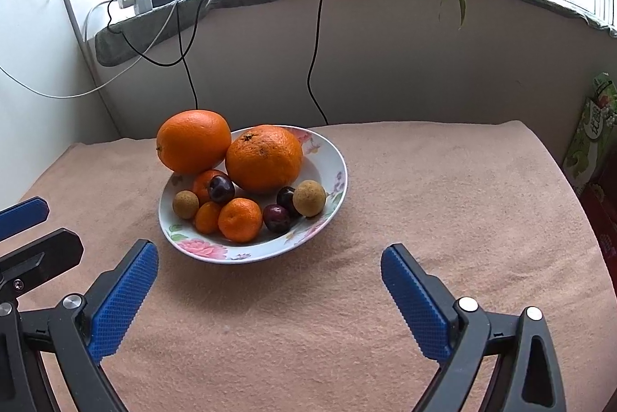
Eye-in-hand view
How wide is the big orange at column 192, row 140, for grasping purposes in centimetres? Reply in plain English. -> The big orange at column 192, row 140: about 7.5 centimeters.
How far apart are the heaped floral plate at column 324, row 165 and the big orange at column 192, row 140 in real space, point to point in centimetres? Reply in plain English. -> Around 12.6 centimeters.
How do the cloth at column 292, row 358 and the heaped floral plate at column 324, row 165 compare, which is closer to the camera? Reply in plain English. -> The cloth is closer to the camera.
